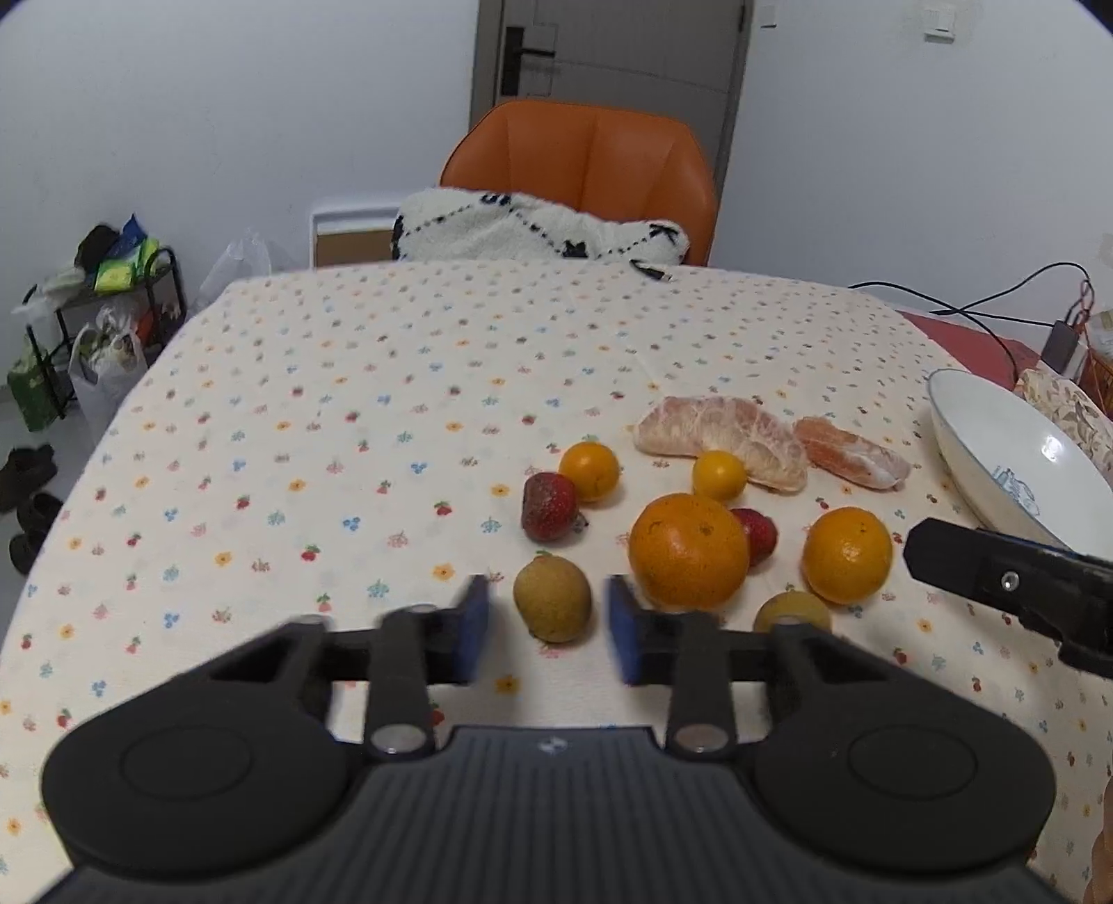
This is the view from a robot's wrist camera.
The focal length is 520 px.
select one, left or right: which side of the white plate at (987, 425) is the larger orange at (689, 551) on in the picture?
[1] left
[2] right
Answer: 1
For the dark red fruit at (550, 510), the stationary target, which direction must the white plate at (987, 425) be moved horizontally in the image?
[1] right
[2] left
Answer: 2
What depth direction, closer to the camera or farther from it, takes the larger orange at (689, 551) to the white plate at (987, 425)?
[1] farther
[2] closer
Answer: 1
Is the dark red fruit at (550, 510) narrow enough to fit in a gripper that opens to 0.04 m?
[1] Yes
[2] No
Answer: 1
Is the dark red fruit at (550, 510) a place that the white plate at (987, 425) reaches by moving closer to the camera or farther from the camera?
[1] closer
[2] farther
Answer: 1
